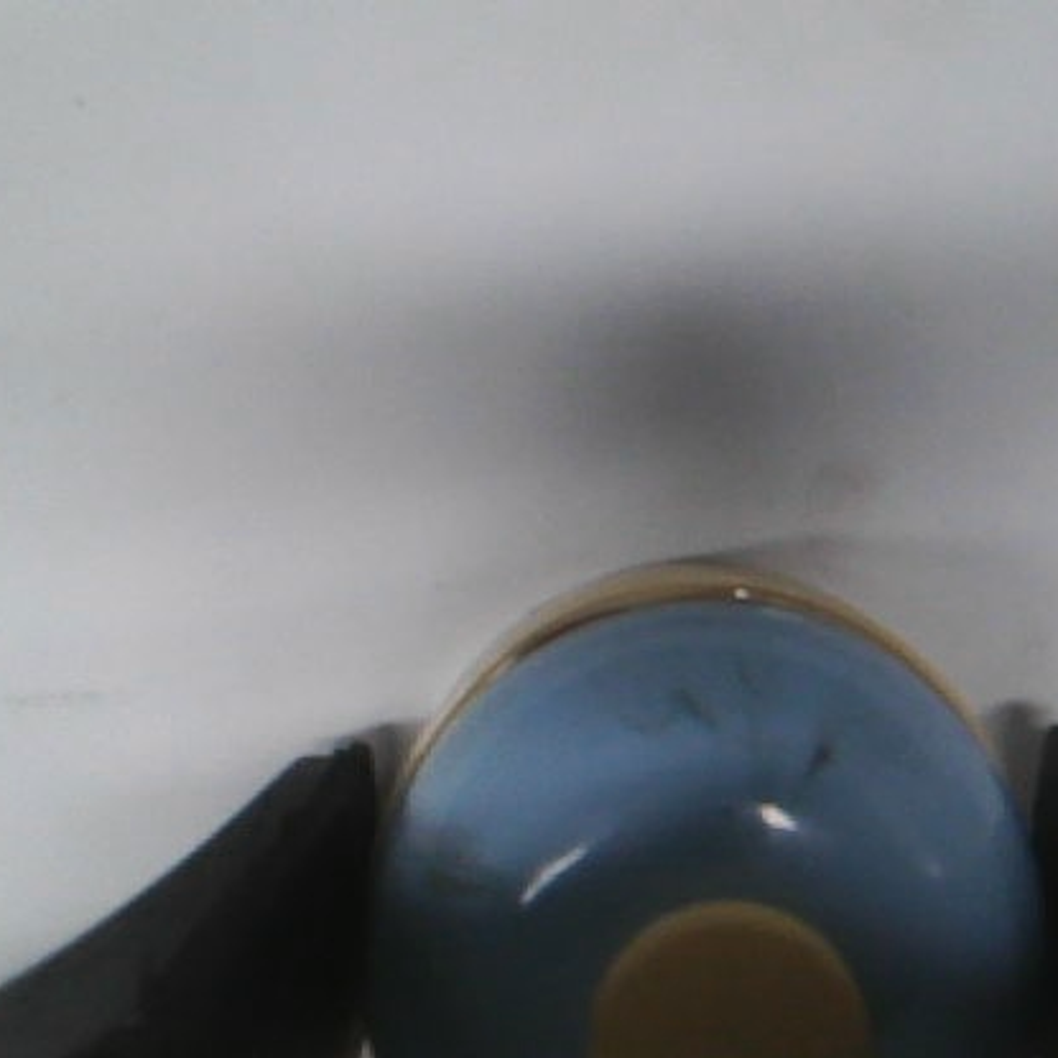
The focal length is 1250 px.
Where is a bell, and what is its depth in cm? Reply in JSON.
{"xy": [707, 931], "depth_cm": 8.6}
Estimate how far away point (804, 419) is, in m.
0.13
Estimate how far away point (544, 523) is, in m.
0.13
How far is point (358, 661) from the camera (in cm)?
12.7
